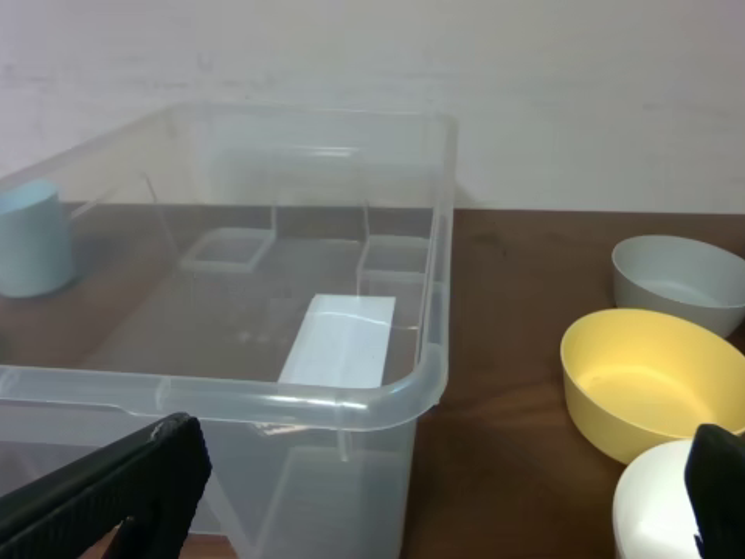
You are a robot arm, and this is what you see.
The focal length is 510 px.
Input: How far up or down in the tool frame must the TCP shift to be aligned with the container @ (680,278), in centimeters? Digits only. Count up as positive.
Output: -13
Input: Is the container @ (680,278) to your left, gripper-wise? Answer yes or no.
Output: no
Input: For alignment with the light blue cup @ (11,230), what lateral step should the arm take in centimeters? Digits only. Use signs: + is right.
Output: -25
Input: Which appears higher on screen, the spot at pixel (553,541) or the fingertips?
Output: the fingertips
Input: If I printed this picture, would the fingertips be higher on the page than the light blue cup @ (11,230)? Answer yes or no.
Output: no
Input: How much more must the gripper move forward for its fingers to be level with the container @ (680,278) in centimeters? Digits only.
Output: 36
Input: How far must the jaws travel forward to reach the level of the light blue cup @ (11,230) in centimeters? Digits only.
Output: 20
